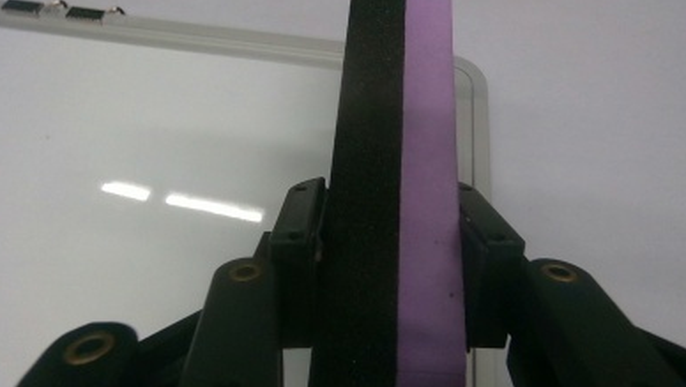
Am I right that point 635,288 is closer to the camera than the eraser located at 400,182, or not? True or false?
false

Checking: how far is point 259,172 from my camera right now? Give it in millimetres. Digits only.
158

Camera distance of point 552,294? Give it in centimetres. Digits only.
6.2

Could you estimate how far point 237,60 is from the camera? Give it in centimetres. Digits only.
18.4

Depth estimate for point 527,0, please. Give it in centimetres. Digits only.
22.6

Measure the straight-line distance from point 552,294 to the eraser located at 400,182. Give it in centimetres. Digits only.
3.4

